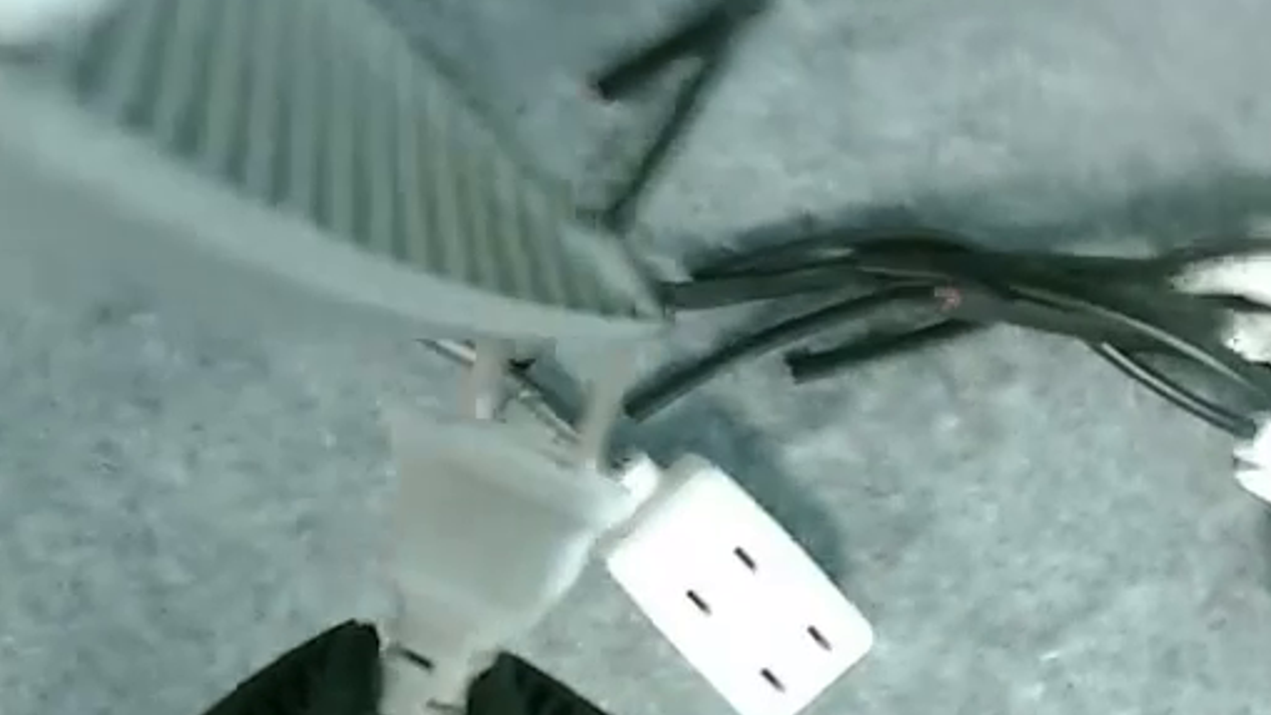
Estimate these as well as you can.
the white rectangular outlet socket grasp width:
0.030m.
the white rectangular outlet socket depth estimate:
0.208m.
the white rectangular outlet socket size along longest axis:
0.049m.
